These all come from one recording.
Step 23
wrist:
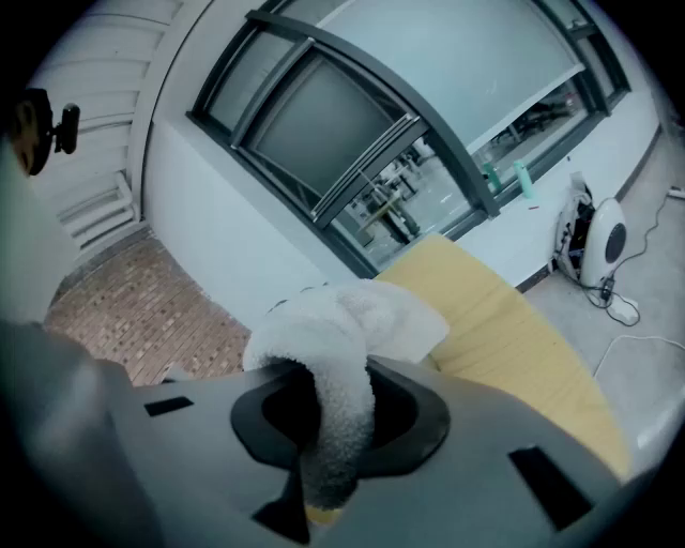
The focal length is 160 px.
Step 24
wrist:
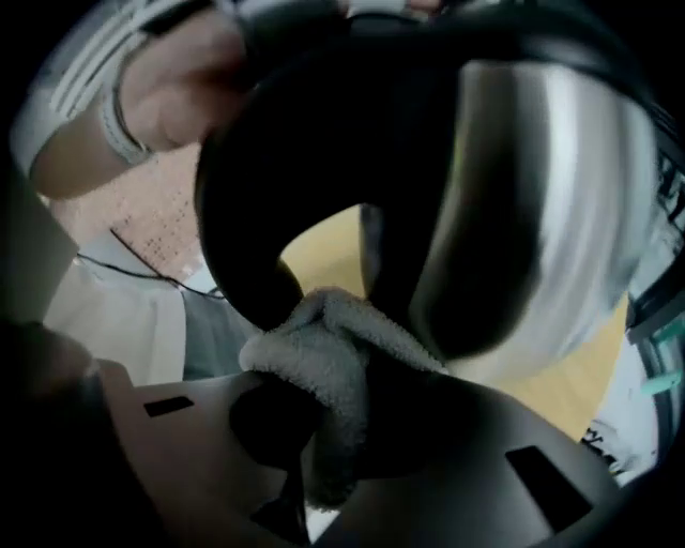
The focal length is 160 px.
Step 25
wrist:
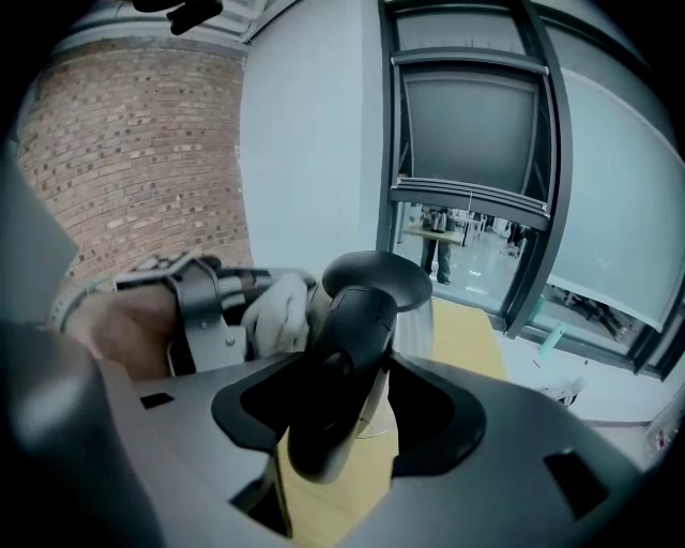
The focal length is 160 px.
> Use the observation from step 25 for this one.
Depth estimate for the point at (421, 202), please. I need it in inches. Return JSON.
{"result_in": 30.5}
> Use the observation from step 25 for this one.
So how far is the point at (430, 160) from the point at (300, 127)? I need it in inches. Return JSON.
{"result_in": 31.7}
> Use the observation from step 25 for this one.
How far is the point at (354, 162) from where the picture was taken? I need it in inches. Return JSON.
{"result_in": 24.4}
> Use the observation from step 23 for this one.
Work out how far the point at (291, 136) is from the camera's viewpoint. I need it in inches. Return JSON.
{"result_in": 35.3}
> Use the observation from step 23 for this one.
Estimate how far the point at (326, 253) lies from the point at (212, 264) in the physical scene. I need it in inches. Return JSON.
{"result_in": 36.0}
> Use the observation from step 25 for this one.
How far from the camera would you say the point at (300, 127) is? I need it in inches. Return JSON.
{"result_in": 26.6}
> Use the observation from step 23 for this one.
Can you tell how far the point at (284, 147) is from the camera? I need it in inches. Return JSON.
{"result_in": 37.3}
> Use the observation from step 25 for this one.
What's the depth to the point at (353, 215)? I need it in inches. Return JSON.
{"result_in": 28.3}
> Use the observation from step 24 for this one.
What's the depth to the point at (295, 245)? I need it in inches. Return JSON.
{"result_in": 15.0}
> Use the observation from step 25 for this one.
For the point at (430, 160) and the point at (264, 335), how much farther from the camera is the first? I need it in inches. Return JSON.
{"result_in": 28.7}
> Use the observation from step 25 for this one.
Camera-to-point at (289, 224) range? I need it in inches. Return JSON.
{"result_in": 38.6}
